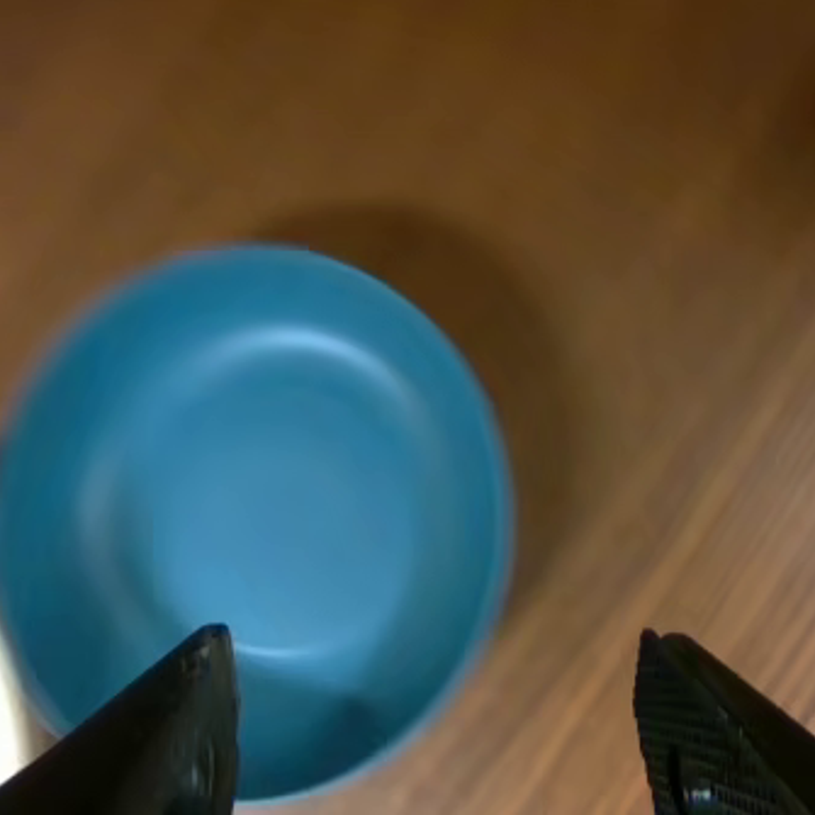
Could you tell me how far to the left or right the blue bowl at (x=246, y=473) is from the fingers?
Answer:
left: 9.2 cm
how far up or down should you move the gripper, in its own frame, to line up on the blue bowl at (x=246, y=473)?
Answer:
down: 10.9 cm
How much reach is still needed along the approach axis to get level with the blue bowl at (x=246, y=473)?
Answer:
21.9 cm
